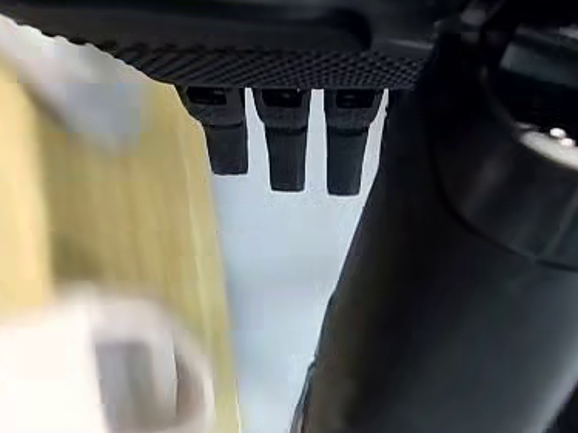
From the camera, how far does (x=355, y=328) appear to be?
2.57 inches

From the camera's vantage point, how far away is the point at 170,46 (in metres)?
0.074

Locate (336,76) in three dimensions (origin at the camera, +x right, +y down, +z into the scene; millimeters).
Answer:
(9, -25, 82)

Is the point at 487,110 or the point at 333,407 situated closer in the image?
the point at 487,110

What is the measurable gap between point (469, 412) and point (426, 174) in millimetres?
33

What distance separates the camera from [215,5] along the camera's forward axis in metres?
0.054

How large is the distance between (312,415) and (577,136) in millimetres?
61

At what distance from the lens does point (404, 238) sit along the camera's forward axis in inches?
2.13

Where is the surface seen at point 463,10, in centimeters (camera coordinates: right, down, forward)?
(2.0, -2.4, 5.0)

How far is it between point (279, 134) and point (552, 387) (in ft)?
0.391

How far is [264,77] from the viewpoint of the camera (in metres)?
0.085

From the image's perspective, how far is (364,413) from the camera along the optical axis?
0.070m

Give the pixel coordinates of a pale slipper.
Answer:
[36, 421]

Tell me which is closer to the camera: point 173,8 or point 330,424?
point 173,8

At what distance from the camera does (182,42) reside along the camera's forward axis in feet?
0.213

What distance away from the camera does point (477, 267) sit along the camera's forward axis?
4.9 cm
